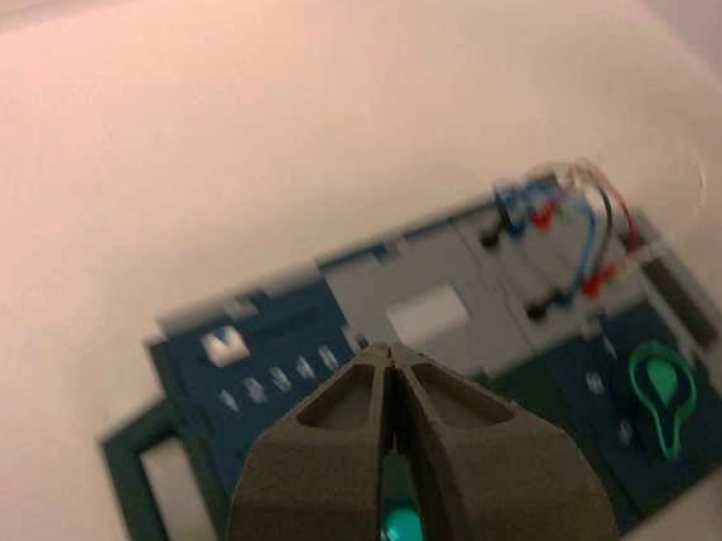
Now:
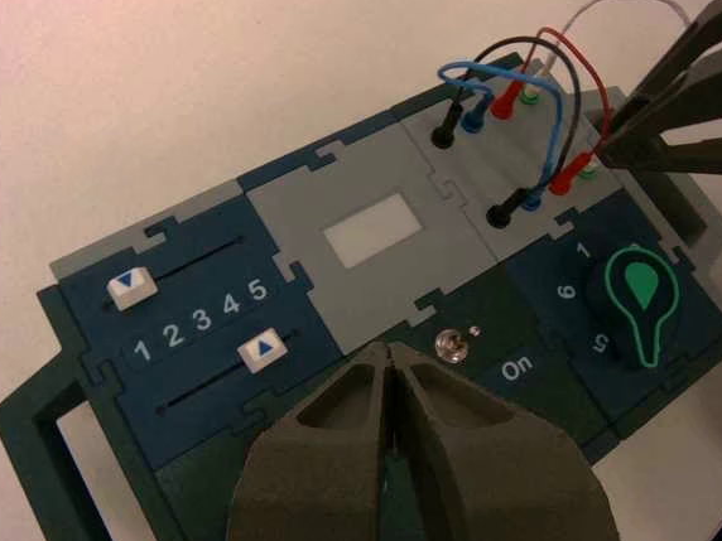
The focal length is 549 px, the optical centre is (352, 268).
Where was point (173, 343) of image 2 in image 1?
[257, 399]
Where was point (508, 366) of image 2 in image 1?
hidden
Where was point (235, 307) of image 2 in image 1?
[311, 373]
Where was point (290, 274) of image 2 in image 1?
[357, 346]
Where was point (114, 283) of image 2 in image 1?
[208, 337]
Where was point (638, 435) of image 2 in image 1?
[659, 530]
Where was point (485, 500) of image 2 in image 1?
on the gripper
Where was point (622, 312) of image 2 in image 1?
[645, 405]
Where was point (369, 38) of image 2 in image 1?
[424, 151]
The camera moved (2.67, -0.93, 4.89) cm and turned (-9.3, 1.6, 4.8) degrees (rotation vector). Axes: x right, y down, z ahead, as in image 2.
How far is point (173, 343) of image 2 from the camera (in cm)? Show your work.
In image 1: (257, 399)
Lens distortion: small
Corrected for the turn = (257, 399) rotated by (9.3, -1.6, -4.8) degrees = (251, 316)
Parallax in x = 251 − 173 = 78 px
Pixels from centre = 251 − 352 = -101 px
Depth = (focal length × move right − pixels from centre × move ahead) ÷ parallax = (549 × 2.67 − (-101) × 4.89) ÷ 78 = (1465.83 − (-493.89)) ÷ 78 = 1959.72 ÷ 78 = 25.1 cm
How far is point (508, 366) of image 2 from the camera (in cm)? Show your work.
In image 1: hidden, so can't triangulate
Depth by eye ≈ 28.2 cm
